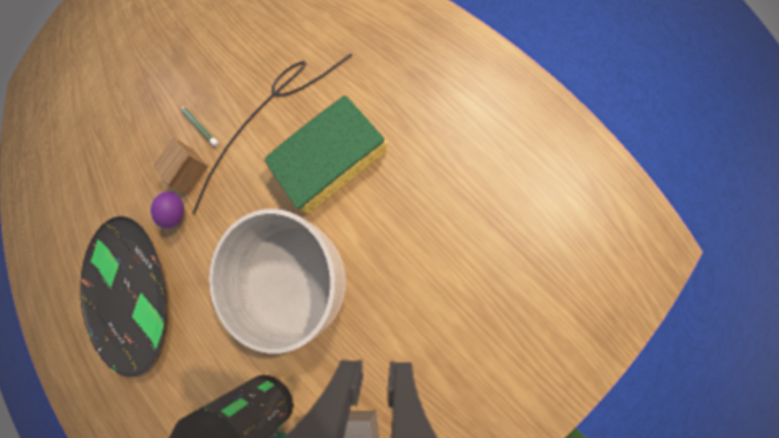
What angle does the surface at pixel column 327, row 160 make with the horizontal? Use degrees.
about 0 deg
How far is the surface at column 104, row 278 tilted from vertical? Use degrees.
about 89 deg
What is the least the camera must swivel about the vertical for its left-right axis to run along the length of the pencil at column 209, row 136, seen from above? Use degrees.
about 41 deg
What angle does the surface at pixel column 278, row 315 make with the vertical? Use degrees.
about 90 deg
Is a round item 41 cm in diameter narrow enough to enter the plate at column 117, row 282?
no
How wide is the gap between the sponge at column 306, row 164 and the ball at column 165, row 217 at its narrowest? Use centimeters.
about 11 cm
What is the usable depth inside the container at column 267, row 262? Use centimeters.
about 5 cm
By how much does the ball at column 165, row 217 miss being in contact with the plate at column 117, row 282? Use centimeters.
about 2 cm
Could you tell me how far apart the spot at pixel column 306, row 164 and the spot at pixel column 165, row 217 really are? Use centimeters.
about 16 cm
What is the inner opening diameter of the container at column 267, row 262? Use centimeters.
about 10 cm
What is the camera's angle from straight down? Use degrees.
about 12 deg
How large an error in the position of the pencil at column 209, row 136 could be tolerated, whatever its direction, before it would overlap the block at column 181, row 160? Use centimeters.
about 2 cm
